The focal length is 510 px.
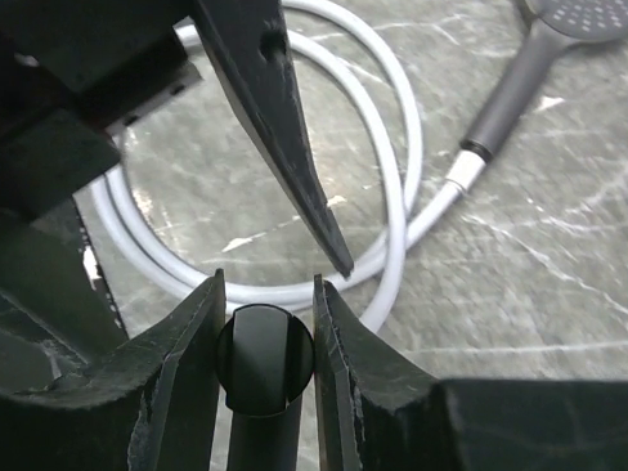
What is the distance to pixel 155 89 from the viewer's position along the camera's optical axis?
0.558 ft

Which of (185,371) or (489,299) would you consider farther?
(489,299)

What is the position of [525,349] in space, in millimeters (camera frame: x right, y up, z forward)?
(176, -95, 432)

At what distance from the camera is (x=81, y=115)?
150mm

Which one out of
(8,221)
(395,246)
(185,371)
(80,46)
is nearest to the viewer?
(185,371)

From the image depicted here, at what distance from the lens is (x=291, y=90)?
0.137 meters

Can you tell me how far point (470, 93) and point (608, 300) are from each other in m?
0.212

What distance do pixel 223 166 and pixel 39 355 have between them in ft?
0.732

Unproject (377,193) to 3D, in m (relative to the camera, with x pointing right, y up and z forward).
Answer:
(0.055, 0.036, 0.442)

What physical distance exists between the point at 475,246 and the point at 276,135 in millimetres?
337

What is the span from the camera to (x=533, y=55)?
0.435m

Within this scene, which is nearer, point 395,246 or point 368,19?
point 395,246

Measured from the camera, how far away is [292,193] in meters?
0.152

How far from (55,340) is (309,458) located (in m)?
0.322

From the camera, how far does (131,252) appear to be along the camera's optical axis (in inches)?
16.64

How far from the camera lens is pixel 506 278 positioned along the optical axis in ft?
1.436

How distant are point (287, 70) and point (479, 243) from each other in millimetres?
345

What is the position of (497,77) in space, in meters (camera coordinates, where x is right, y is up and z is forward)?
(0.163, 0.141, 0.456)

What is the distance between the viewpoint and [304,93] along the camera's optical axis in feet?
1.472

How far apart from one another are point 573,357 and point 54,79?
0.438 metres

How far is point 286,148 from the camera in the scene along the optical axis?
5.63 inches

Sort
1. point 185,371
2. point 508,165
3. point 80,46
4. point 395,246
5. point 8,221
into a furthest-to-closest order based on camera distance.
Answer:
1. point 508,165
2. point 395,246
3. point 8,221
4. point 80,46
5. point 185,371
